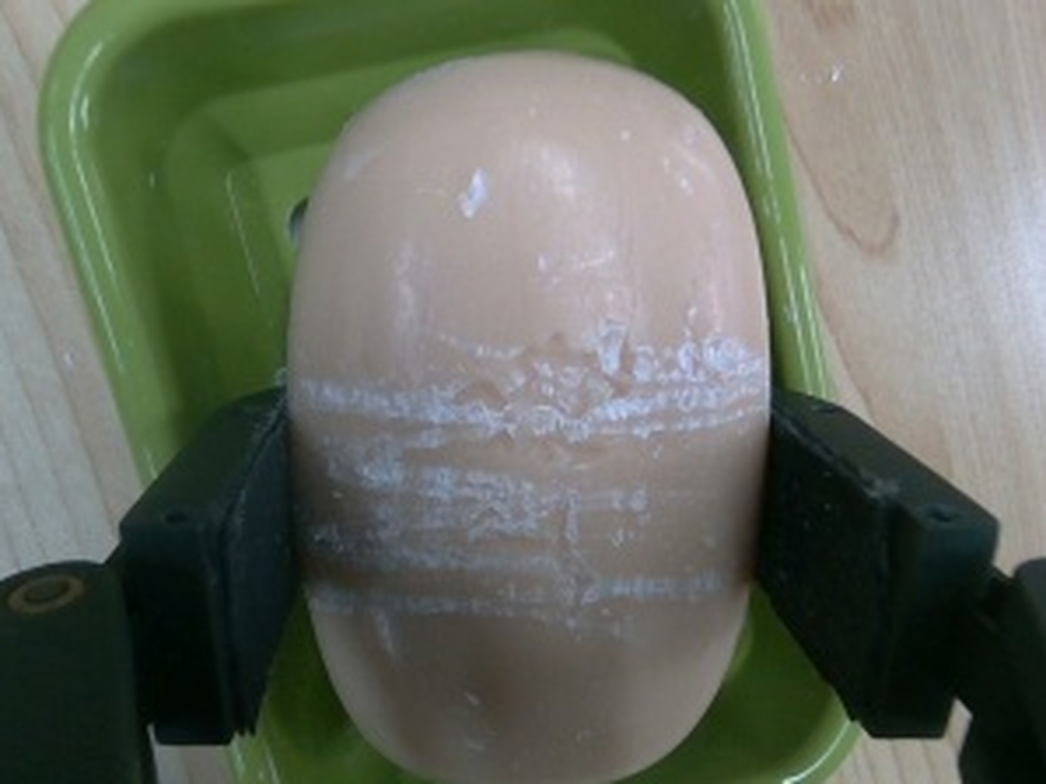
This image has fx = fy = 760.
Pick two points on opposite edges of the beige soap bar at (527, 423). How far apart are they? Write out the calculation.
True size: about 5.1 cm
Opposite edges: (292, 423), (764, 423)
Apparent size = 764 - 292 = 472 px
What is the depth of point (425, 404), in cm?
7.4
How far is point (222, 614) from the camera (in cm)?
6.7
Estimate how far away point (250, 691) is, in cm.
7.2
